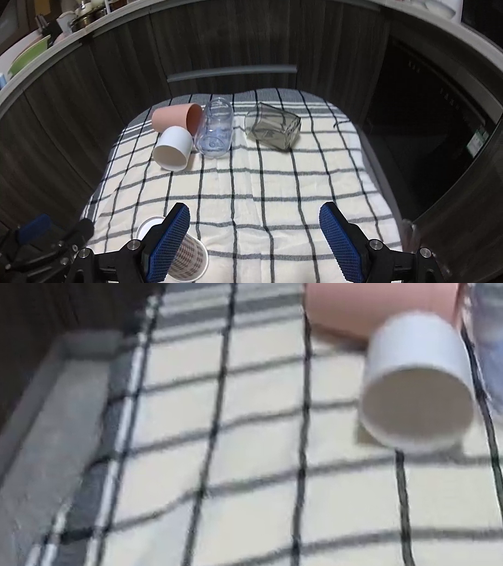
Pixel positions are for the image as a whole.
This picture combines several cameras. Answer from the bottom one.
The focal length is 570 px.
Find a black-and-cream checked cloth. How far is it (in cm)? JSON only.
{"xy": [278, 490], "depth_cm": 33.1}
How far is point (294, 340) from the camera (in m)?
0.42
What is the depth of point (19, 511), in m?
0.90
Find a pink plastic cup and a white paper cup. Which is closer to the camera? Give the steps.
Pink plastic cup: pixel (384, 287), depth: about 36.8 cm
White paper cup: pixel (416, 389), depth: about 31.7 cm
Comparison: 31.7 < 36.8
Closer to the camera: white paper cup
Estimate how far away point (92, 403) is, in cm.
106.5
